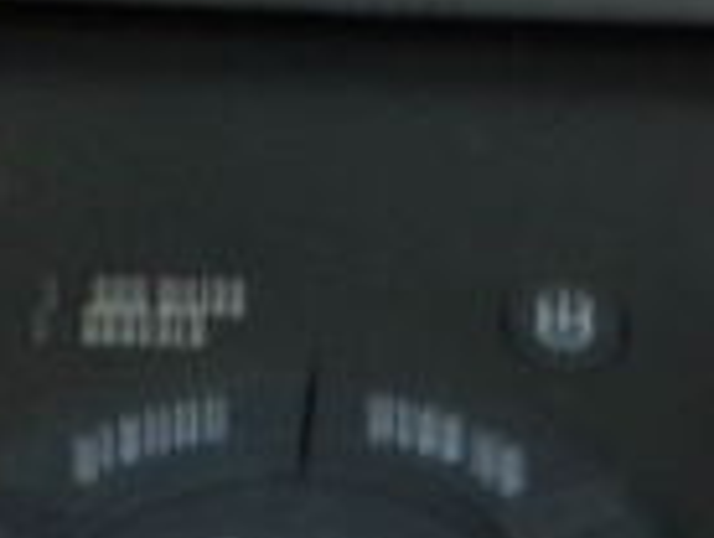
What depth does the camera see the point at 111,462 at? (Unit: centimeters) 14.4
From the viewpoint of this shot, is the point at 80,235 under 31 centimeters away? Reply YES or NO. YES
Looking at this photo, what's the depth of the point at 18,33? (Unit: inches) 7.4
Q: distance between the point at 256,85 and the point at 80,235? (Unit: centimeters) 2.8
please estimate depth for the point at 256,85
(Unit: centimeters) 18.1
